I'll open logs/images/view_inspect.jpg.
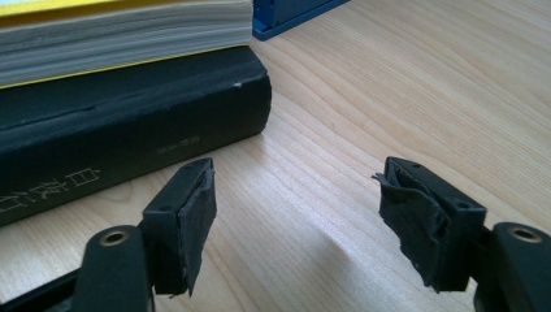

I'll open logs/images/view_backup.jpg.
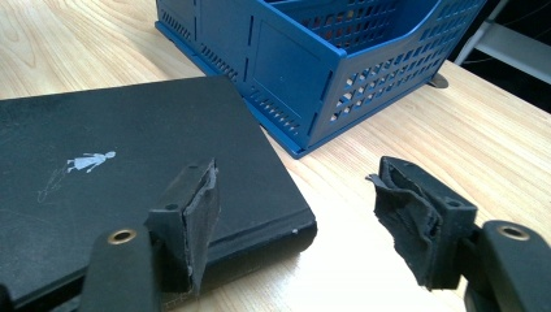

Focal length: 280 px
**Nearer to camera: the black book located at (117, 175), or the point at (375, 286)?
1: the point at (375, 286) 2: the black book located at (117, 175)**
2: the black book located at (117, 175)

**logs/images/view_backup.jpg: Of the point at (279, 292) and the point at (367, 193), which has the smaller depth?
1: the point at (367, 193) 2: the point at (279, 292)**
2: the point at (279, 292)

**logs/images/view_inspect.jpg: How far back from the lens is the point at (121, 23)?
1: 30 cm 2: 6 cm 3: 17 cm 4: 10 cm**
4: 10 cm

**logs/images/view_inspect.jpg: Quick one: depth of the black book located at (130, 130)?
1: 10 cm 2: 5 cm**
1: 10 cm

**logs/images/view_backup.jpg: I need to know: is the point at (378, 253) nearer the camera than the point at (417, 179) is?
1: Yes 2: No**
2: No

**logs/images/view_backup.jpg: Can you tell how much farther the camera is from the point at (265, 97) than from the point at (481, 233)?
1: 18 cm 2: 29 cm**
1: 18 cm

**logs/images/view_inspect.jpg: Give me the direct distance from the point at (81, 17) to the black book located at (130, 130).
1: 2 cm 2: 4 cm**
2: 4 cm

